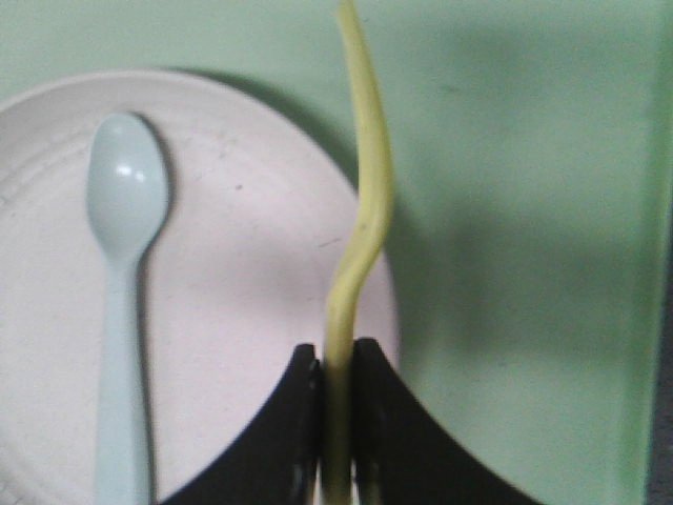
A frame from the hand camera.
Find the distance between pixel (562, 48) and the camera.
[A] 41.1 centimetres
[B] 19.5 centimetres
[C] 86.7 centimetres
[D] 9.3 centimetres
B
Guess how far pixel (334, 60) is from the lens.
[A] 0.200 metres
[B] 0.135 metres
A
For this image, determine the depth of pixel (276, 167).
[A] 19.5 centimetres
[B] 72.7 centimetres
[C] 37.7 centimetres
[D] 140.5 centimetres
A
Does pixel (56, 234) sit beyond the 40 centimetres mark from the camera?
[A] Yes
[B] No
B
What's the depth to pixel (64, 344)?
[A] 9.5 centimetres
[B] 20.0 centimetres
B
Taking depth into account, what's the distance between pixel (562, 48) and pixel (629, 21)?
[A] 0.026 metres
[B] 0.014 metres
A
